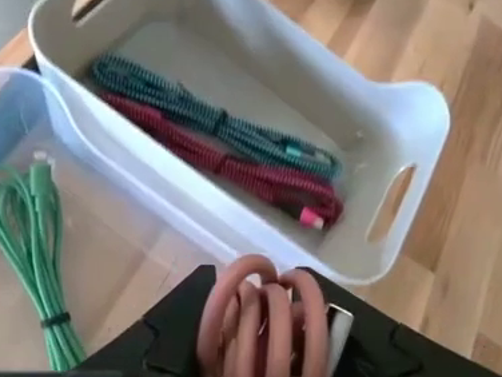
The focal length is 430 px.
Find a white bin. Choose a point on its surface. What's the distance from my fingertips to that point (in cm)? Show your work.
Where the fingertips would meet: at (258, 294), depth: about 11.0 cm
White bin: at (186, 23), depth: about 29.5 cm
Ahead = object depth - fingertip depth = 29.5 - 11.0 = 18.5 cm
Right of the fingertips: about -3.2 cm
Down from the fingertips: about -15.3 cm
Total distance = sqrt(ahead^2 + right^2 + down^2) = sqrt(18.5^2 + (-3.2)^2 + (-15.3)^2) = 24.2 cm
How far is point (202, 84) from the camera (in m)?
0.291
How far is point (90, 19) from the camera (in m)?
0.224
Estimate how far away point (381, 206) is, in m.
0.242
